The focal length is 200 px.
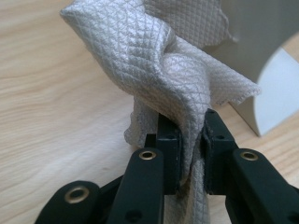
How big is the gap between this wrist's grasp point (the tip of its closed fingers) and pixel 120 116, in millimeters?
62

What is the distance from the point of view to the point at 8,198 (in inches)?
5.29

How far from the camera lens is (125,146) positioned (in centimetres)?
14.8

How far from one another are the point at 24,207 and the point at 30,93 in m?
0.084

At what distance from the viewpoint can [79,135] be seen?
15.2 centimetres

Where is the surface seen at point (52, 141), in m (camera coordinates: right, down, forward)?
(-0.068, 0.021, 0.150)

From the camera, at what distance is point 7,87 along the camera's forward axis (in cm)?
17.1

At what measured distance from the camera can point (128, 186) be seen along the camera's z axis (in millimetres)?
57

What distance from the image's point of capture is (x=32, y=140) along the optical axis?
15.1 centimetres

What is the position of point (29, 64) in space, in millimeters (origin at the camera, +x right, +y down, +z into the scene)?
(-102, -40, 181)

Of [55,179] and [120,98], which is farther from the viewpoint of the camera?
[120,98]

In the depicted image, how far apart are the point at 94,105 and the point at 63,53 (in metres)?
0.063

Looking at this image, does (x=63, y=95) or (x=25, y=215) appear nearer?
(x=25, y=215)

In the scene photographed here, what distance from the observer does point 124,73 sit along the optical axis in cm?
7.9

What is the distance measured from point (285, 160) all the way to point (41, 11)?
0.848 feet

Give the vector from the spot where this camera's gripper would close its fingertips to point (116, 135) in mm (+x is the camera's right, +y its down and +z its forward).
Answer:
(-43, 10, 39)

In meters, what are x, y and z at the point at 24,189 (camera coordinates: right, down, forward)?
(-0.080, 0.050, 0.137)

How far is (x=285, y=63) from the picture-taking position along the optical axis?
180 millimetres

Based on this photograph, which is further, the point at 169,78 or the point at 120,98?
the point at 120,98

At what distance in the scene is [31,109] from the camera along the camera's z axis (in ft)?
0.531

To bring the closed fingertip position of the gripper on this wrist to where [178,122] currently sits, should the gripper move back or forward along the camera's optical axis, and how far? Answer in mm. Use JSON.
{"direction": "back", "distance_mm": 27}

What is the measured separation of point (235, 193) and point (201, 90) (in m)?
0.039

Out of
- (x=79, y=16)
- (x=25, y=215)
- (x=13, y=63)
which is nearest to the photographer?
(x=79, y=16)

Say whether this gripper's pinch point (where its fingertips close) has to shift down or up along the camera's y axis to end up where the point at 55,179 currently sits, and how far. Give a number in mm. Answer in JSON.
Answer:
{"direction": "down", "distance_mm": 37}

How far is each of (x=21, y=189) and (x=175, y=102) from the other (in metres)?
0.121

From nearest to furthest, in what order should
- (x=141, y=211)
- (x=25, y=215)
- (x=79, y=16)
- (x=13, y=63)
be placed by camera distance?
(x=141, y=211), (x=79, y=16), (x=25, y=215), (x=13, y=63)

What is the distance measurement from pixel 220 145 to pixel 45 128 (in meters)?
0.131
